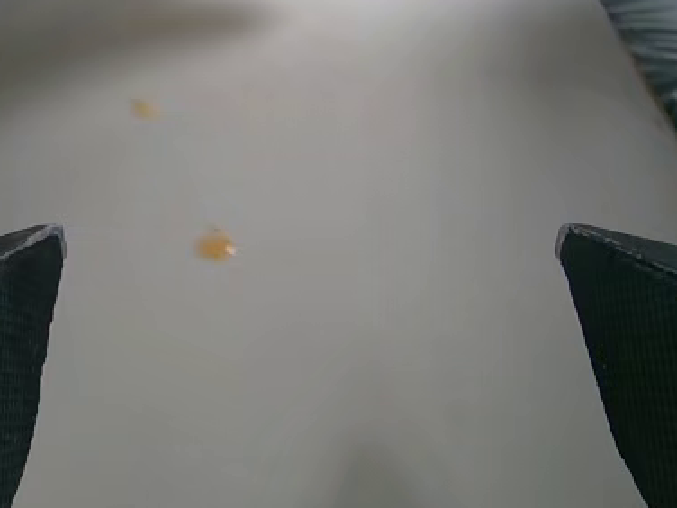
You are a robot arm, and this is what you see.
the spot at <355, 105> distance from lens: 20.0cm
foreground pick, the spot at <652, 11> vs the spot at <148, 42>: the spot at <148, 42>
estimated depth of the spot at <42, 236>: 8.7cm
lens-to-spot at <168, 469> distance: 10.8cm
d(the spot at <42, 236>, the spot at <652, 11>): 112.1cm
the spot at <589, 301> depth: 9.8cm
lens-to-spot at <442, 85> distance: 21.9cm
